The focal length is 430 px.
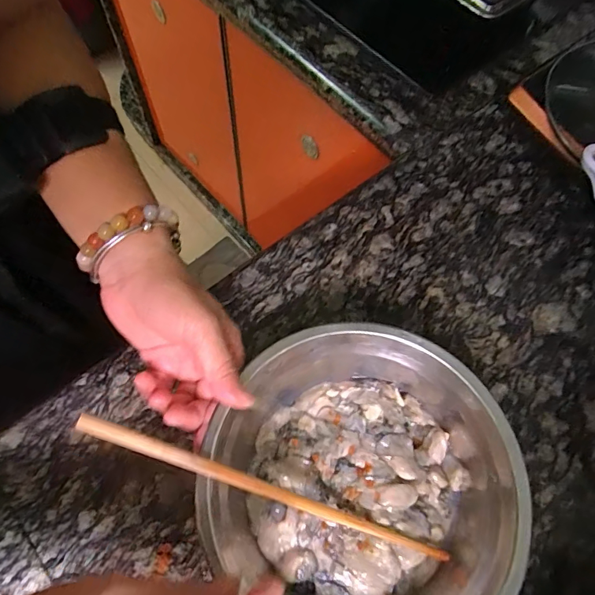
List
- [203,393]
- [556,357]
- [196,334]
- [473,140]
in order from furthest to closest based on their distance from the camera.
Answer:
[473,140], [556,357], [203,393], [196,334]

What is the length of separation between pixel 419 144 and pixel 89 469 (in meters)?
0.418

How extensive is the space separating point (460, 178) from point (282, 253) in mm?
197

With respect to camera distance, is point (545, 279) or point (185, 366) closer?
point (185, 366)

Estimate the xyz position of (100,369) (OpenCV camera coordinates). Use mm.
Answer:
(-156, 57, 344)

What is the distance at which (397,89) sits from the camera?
0.473 meters

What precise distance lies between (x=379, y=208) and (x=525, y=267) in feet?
0.467

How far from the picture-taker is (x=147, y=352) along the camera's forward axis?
303 millimetres

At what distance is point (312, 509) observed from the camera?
261 mm

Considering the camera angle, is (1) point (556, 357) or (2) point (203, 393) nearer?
(2) point (203, 393)

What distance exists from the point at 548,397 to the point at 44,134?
404 mm

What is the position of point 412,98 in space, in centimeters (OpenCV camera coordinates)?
(12.5, -21.7, 47.3)

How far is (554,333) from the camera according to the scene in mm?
367

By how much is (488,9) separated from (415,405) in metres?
0.501

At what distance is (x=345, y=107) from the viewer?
0.483 metres

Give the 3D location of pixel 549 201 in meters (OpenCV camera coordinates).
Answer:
(0.245, -0.094, 0.422)

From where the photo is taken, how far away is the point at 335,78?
487mm

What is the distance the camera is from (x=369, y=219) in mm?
411

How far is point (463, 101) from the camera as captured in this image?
0.477 metres

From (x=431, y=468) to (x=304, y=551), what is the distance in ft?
0.331

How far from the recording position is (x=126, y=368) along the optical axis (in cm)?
34.3

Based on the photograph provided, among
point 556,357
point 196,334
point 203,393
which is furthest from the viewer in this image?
point 556,357

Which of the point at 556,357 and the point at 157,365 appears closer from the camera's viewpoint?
the point at 157,365
